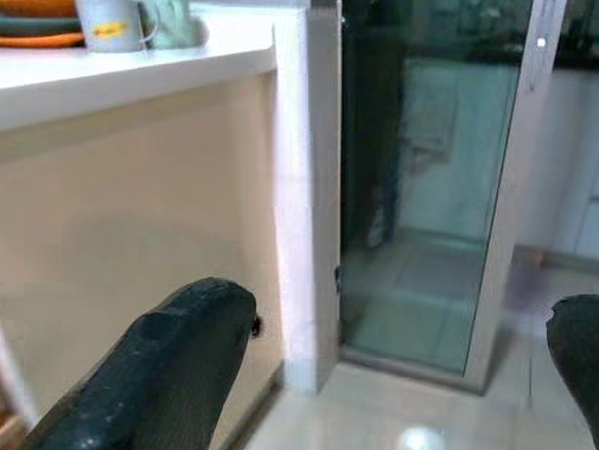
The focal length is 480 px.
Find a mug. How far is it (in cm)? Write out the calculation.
Position in the image: (179, 31)
Edge pixels: (144, 24), (191, 17)
Size in pixels = √((191 − 144)² + (24 − 17)²) = 48 px
True size ≈ 7.0 cm
Depth = focal length × true size ÷ size in pixels = 480 × 7.0 ÷ 48 = 70.0 cm
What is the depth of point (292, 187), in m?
0.91
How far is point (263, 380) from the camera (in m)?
1.05
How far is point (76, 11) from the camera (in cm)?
72.2
